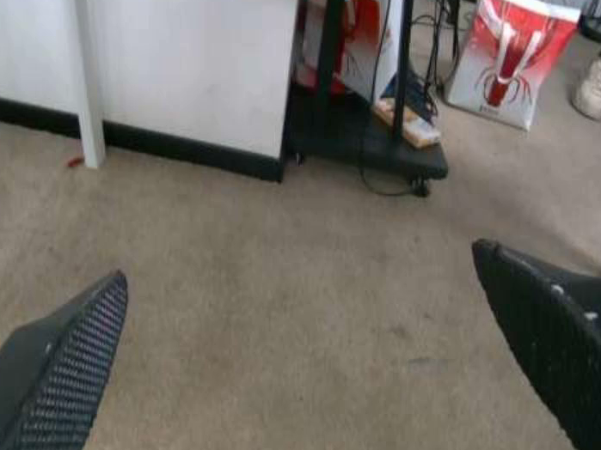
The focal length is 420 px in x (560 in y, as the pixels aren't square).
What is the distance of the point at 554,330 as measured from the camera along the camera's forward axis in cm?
8.8

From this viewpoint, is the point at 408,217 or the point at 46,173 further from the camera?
the point at 408,217

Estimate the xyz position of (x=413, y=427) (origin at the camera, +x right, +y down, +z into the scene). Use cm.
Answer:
(17.2, 23.3, 64.8)

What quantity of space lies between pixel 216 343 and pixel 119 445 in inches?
7.56

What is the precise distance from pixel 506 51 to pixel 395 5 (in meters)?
0.614

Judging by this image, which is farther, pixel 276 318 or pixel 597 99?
pixel 597 99

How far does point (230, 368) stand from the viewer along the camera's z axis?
2.132 ft

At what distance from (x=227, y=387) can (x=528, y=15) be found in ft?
4.305

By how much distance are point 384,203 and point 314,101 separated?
0.842 feet

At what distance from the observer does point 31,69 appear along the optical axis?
0.918 meters

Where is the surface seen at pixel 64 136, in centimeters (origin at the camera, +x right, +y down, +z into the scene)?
(-58.0, -16.2, 97.9)

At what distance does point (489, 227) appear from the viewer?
3.505ft

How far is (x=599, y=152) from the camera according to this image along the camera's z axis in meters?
1.510

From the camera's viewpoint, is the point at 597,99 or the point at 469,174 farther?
the point at 597,99

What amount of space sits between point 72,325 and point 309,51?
44.37 inches

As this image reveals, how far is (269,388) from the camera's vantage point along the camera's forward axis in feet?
2.109

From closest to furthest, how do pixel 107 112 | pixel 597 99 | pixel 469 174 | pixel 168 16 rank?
pixel 168 16 → pixel 107 112 → pixel 469 174 → pixel 597 99

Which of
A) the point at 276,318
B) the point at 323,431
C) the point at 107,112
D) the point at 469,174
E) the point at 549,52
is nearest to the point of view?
the point at 323,431

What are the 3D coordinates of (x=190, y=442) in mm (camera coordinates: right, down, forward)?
(-151, 226, 559)

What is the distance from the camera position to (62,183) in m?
0.867

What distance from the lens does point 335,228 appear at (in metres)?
0.942

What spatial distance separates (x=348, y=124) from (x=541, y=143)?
765 mm

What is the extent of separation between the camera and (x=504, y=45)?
1.407 m
